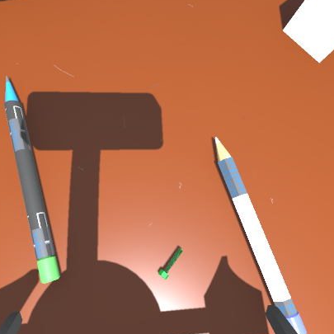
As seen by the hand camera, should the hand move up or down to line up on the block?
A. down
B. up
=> B
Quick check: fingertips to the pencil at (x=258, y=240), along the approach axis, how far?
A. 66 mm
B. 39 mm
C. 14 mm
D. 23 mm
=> B
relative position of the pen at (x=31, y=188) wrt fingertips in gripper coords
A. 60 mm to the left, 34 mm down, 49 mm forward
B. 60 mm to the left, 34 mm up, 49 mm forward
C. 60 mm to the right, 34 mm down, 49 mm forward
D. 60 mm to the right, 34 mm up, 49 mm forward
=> B
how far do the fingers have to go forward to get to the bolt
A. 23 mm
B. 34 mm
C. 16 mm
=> B
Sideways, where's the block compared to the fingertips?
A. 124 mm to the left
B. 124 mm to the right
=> B
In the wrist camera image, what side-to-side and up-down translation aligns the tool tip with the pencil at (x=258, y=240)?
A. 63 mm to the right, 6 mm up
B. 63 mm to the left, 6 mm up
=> A
